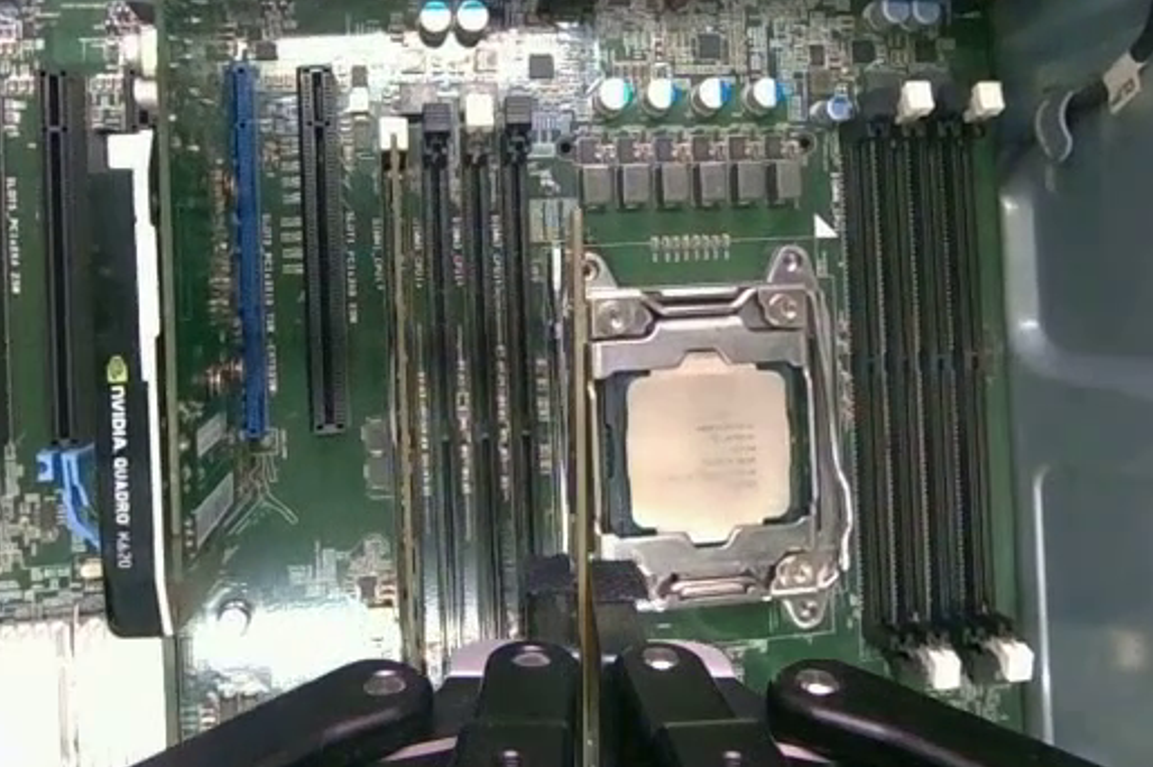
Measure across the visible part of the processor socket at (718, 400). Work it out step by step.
Actual size ≈ 8.3 cm
Edge pixels: (713, 284), (727, 602)
Apparent size = sqrt((727 - 713)^2 + (602 - 284)^2) = 318 px
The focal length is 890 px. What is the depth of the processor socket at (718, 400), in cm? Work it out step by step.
Depth = focal length * actual size / apparent size = 890 * 8.3 / 318 = 23.2 cm
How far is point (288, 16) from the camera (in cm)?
22.5
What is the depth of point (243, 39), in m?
0.224
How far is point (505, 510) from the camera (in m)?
0.227
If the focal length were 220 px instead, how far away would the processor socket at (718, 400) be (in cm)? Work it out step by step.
Depth = focal length * actual size / apparent size = 220 * 8.3 / 318 = 5.7 cm
